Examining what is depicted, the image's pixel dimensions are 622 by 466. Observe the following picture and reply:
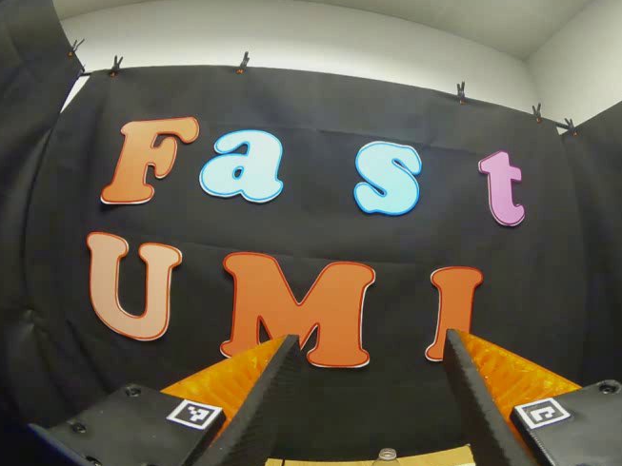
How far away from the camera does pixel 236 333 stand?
1.906 ft

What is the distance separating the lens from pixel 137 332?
575 mm

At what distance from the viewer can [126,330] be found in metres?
0.574

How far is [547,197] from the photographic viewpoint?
66.4cm

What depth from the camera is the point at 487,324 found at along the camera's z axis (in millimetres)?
595

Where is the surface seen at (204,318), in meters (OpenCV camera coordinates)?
(-0.224, 0.200, 0.581)

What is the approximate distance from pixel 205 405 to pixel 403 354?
60.1 centimetres

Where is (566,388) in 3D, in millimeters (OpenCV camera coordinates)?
(83, 67, 64)

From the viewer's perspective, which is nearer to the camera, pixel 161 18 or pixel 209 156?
pixel 209 156

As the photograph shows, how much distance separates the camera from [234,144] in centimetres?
61.3

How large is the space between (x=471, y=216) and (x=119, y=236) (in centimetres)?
79.6

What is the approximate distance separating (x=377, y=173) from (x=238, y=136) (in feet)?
1.034

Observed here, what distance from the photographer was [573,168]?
777mm

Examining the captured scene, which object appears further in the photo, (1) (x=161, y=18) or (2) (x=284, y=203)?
(1) (x=161, y=18)

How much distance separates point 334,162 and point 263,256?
0.264 meters

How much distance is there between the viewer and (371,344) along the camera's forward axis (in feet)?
1.922

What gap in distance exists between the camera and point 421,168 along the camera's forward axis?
633 mm

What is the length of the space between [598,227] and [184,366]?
1.235m

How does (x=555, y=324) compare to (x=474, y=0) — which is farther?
(x=474, y=0)

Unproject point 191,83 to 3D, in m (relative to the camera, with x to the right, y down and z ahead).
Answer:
(-0.322, -0.411, 0.644)

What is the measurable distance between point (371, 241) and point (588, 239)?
0.753 m
